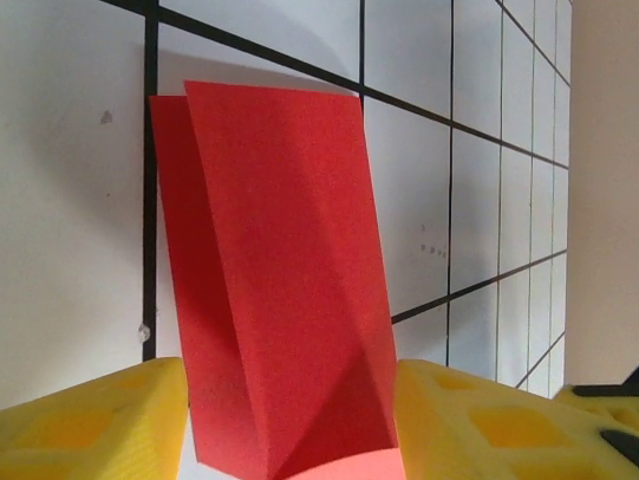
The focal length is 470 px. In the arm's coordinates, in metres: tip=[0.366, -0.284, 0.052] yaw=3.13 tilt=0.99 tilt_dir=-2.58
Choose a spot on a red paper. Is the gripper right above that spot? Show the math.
Red paper: pixel (272, 226)
Spot straight below the gripper: (164, 347)
Error right in the image ≈ 0.023 m
Error up in the image ≈ 0.031 m
Image right, in the arm's axes = (cos(yaw), sin(yaw)) = (cos(3.13), sin(3.13)) = (-1.000, 0.012)
Image up, in the arm's axes = (-sin(yaw), cos(yaw)) = (-0.012, -1.000)
Move = error right × image right + error up × image up = 0.023 × (-1.000, 0.012) + 0.031 × (-0.012, -1.000) = (-0.023, -0.031) m
New position = tip + move = (0.366, -0.284) + (-0.023, -0.031) = (0.343, -0.315) m
Length of the move = √((-0.023)² + (-0.031)²) = 0.039 m
Lined up (within 0.02 m)? 0.039 ≥ 0.02, so no
